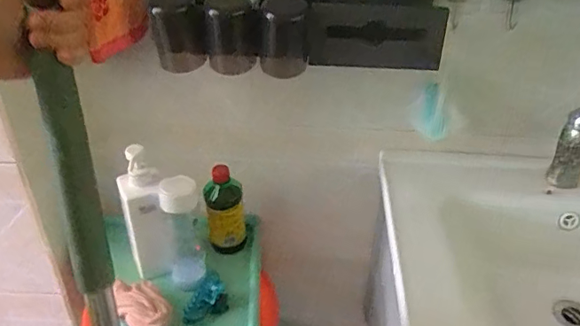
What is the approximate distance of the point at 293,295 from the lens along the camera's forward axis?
1164 millimetres

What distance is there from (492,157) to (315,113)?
32.3 cm

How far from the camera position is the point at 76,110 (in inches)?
16.75

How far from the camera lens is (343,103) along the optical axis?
877mm

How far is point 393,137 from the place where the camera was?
896 mm

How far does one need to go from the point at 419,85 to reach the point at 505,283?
1.153 ft

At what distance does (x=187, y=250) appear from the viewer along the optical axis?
2.778ft

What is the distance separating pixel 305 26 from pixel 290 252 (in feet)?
1.812

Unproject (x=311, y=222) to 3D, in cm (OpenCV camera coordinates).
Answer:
(4.5, 12.5, 105.3)

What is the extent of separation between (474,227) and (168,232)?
0.503m

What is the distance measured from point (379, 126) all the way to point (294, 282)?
44.2 cm

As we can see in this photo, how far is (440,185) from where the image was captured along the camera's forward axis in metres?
0.837

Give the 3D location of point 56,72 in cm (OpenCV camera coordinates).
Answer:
(-19.1, -7.4, 41.2)

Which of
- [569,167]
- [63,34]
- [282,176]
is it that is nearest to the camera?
[63,34]

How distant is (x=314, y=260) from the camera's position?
1.111m

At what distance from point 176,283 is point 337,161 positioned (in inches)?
14.35

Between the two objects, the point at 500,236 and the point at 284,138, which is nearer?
the point at 500,236

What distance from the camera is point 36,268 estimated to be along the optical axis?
37.09 inches

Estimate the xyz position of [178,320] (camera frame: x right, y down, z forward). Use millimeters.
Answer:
(-176, 249, 797)

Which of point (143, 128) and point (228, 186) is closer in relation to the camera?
point (228, 186)

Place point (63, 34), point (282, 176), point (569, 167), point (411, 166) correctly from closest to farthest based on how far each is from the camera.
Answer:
point (63, 34) < point (569, 167) < point (411, 166) < point (282, 176)

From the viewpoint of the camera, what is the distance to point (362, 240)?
1058 millimetres

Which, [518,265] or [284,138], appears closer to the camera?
[518,265]
